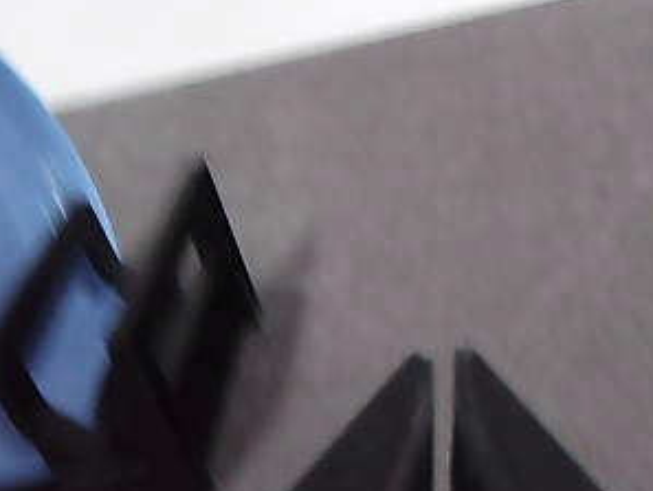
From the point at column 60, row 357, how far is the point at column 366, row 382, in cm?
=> around 12.0 cm
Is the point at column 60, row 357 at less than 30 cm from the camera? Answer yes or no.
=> no
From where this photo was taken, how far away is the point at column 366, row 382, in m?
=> around 0.401 m
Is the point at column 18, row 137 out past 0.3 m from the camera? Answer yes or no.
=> yes
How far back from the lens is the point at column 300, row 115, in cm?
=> around 64.2 cm
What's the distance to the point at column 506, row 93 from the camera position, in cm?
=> around 58.9 cm
